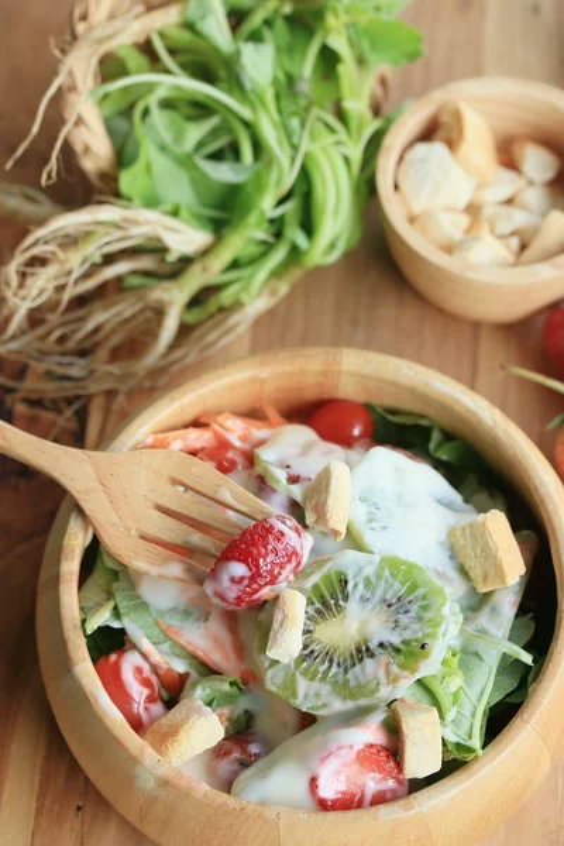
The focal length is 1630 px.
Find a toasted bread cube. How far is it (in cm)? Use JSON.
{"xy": [468, 140], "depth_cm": 52.3}
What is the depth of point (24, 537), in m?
0.508
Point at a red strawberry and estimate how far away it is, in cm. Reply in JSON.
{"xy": [258, 561], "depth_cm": 41.6}
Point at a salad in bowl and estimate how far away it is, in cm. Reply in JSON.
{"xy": [329, 611], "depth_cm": 42.5}
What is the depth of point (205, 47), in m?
0.530
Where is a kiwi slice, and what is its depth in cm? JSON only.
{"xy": [361, 633], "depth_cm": 42.5}
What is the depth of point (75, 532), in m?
0.441
